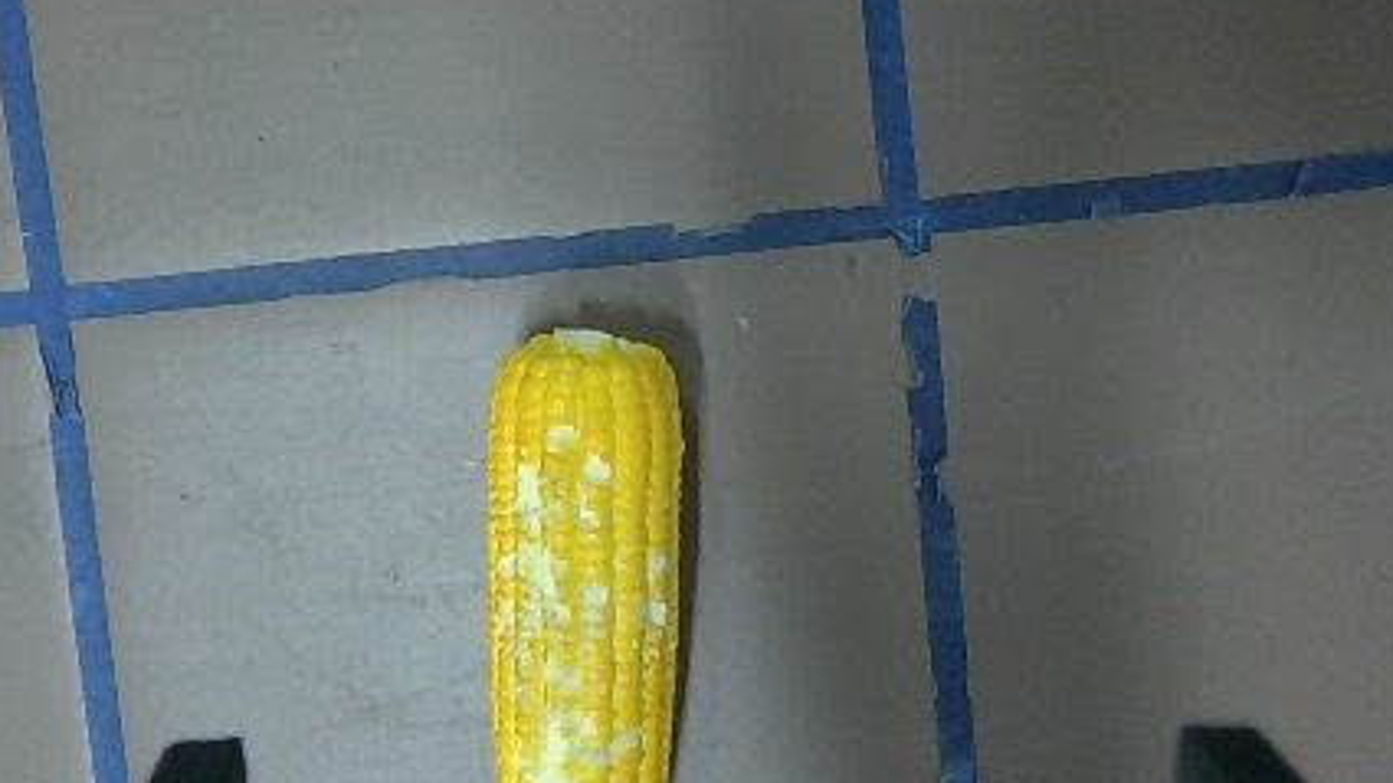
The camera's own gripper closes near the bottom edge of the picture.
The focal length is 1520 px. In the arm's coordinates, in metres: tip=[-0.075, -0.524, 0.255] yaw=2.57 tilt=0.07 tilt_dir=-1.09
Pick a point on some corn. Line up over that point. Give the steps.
Corn: at (585, 440)
Where the gripper would land: (688, 367)
Error right in the picture ≈ -0.026 m
Error up in the picture ≈ -0.010 m
Picture right, in the arm's axes = (cos(yaw), sin(yaw)) = (cos(2.57), sin(2.57)) = (-0.841, 0.541)
Picture up, in the arm's axes = (-sin(yaw), cos(yaw)) = (-0.541, -0.841)
Move = error right * picture right + error up * picture up = -0.026 * (-0.841, 0.541) + (-0.010) * (-0.541, -0.841) = (0.027, -0.006) m
Goal = tip + move = (-0.075, -0.524) + (0.027, -0.006) = (-0.048, -0.530) m
Distance to move = sqrt(0.027^2 + (-0.006)^2) = 0.028 m
Lined up before moving (within 0.02 m)? 0.028 >= 0.02, so no
